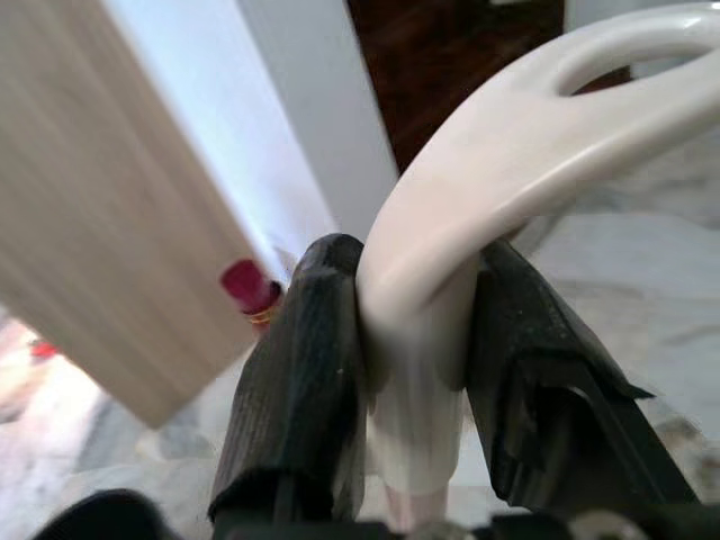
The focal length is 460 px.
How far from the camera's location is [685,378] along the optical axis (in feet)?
2.677

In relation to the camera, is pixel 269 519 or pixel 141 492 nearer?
pixel 269 519

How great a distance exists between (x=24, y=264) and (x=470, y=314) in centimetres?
101.0

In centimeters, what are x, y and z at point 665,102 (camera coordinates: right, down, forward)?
(4.6, -2.4, 6.8)

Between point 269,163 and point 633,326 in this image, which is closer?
point 269,163

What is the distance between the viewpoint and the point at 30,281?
34.00 inches

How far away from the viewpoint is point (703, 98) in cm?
6.5

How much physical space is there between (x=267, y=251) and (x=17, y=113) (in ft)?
1.725

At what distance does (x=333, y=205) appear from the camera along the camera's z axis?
70.7 centimetres

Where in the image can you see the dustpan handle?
(495, 191)

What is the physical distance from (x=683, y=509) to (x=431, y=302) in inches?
2.33

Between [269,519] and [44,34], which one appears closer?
[269,519]

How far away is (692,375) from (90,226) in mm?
1170

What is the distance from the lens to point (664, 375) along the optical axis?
32.73 inches

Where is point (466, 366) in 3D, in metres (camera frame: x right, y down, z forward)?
(0.019, 0.018, 0.080)

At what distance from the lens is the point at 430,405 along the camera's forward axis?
8.4 centimetres

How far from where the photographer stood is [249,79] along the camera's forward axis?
617 mm

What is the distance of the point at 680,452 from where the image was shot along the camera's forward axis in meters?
0.751
